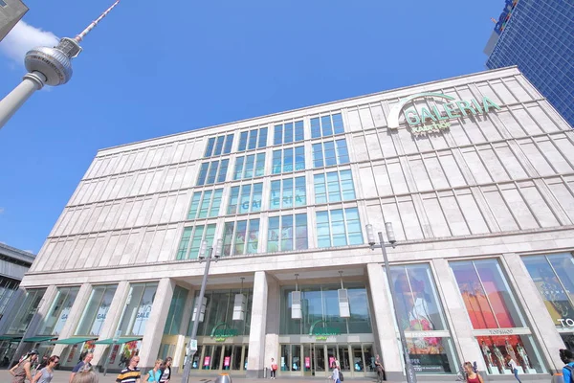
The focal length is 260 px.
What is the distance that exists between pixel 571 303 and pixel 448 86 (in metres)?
23.1

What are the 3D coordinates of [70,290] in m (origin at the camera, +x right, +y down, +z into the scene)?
(-22.74, 10.39, 27.56)

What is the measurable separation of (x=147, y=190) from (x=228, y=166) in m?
10.7

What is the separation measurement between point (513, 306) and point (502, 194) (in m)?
8.76

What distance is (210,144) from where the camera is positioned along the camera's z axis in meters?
35.8

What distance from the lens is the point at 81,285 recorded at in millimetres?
26969

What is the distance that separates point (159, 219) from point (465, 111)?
34.9 meters

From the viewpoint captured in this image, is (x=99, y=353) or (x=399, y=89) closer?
(x=99, y=353)

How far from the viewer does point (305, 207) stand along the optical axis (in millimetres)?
26406

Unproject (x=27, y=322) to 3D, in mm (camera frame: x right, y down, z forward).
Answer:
(-26390, 13268, 26688)

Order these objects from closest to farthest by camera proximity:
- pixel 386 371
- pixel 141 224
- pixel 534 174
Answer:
pixel 386 371 < pixel 534 174 < pixel 141 224

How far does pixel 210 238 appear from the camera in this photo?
27312 mm

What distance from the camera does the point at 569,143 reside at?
22.3 metres

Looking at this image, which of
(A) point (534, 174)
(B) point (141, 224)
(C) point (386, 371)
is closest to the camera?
(C) point (386, 371)

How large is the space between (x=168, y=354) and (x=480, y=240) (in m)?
28.1

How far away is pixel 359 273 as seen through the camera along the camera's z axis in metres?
23.8

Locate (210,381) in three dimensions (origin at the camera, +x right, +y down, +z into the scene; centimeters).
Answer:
(-546, 1362, 1884)

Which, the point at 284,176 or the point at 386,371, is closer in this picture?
the point at 386,371

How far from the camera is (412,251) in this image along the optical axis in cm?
2100

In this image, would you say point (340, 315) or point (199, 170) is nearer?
point (340, 315)

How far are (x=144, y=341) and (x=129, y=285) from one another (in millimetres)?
6181

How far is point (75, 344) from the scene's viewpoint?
79.9ft

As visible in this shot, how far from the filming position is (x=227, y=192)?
3002 cm
